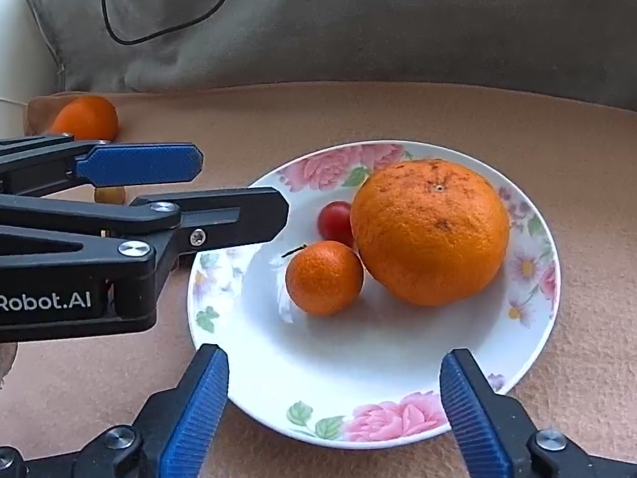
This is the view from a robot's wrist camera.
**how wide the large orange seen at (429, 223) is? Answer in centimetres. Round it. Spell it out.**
Seven centimetres

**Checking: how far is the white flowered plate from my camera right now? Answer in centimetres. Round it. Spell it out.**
Eighteen centimetres

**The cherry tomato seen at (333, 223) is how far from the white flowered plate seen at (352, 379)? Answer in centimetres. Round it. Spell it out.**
Eight centimetres

